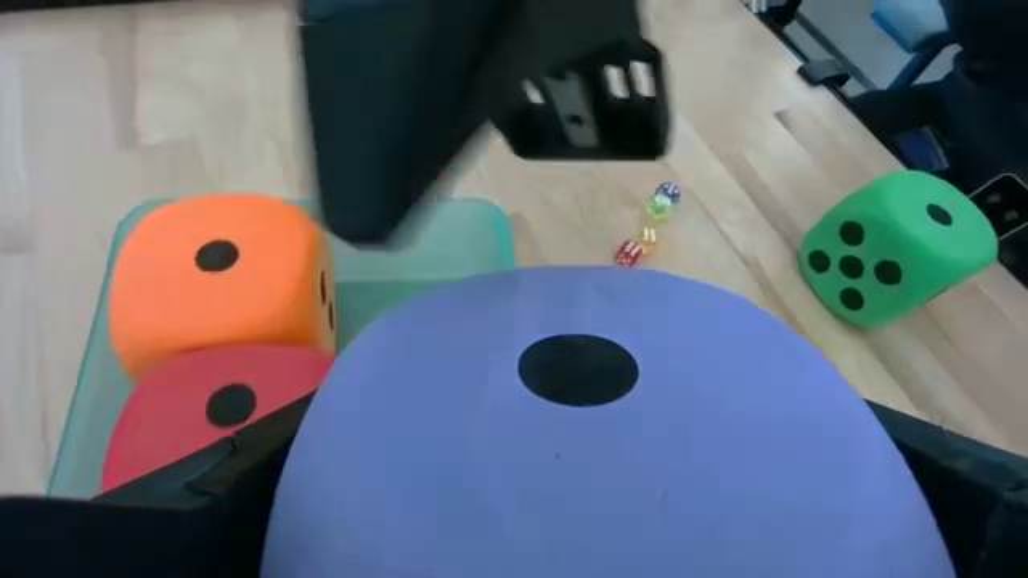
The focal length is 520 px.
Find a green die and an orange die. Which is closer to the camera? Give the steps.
Green die: pixel (901, 241), depth: about 31.5 cm
Orange die: pixel (222, 278), depth: about 21.3 cm
Compare the depths: 21.3 < 31.5
Closer: orange die
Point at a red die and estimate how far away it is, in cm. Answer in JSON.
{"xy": [216, 387], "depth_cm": 18.5}
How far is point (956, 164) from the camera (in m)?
0.468
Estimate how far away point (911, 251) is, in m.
0.313
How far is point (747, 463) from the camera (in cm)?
6.0
